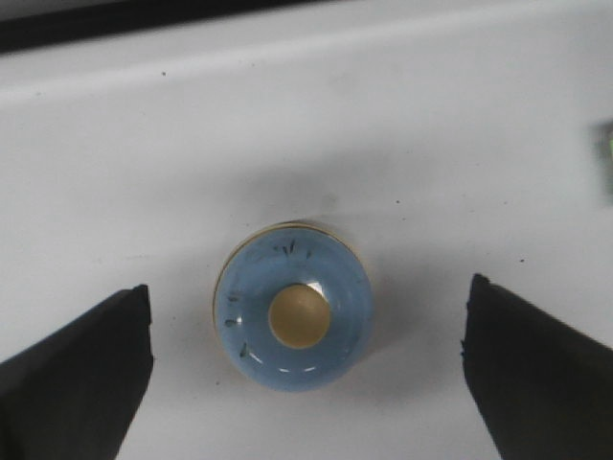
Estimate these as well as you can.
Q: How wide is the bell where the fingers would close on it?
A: 5.6 cm.
